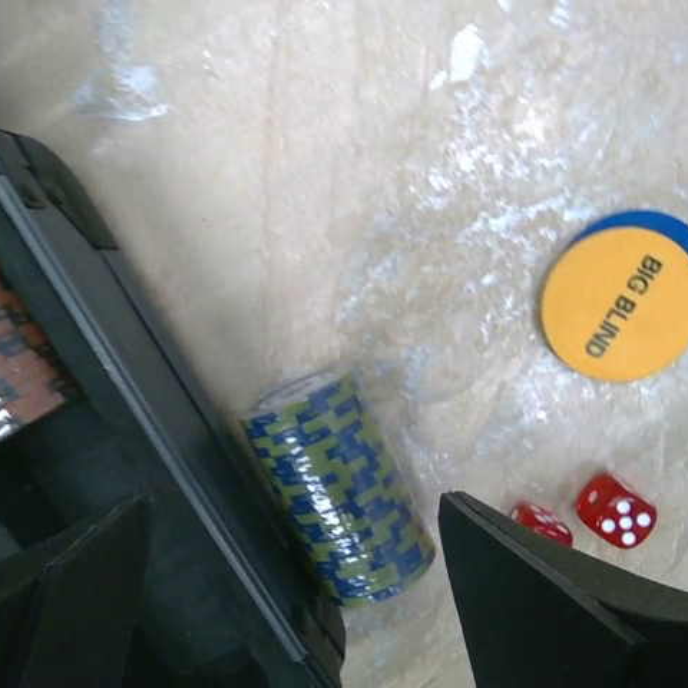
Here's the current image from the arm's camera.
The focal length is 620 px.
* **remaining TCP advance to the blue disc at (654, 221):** 8 centimetres
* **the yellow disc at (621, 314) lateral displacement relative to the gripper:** 10 centimetres right
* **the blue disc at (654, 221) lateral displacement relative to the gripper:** 11 centimetres right
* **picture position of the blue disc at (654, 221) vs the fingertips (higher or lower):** higher
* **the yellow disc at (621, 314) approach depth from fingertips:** 6 centimetres
